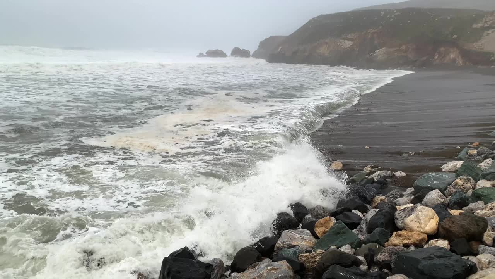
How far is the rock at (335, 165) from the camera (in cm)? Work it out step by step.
Edges: (329, 167), (342, 167)
Real size ≈ 34.2 cm
Apparent size = 342 - 329 = 13 px
Focal length ≈ 310 px
Depth = focal length * real size / apparent size = 310 * 34.2 / 13 = 815.5 cm
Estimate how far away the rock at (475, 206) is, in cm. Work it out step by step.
Edges: (463, 210), (484, 203)
Real size ≈ 32.9 cm
Apparent size = sqrt((484 - 463)^2 + (210 - 203)^2) = 22 px
Depth = focal length * real size / apparent size = 310 * 32.9 / 22 = 463.6 cm
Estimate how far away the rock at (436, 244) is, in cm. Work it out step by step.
Edges: (424, 245), (450, 246)
Real size ≈ 30.9 cm
Apparent size = sqrt((450 - 424)^2 + (246 - 245)^2) = 26 px
Depth = focal length * real size / apparent size = 310 * 30.9 / 26 = 368.4 cm
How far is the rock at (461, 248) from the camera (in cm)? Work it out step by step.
Edges: (449, 247), (472, 248)
Real size ≈ 26.4 cm
Apparent size = sqrt((472 - 449)^2 + (248 - 247)^2) = 23 px
Depth = focal length * real size / apparent size = 310 * 26.4 / 23 = 355.8 cm
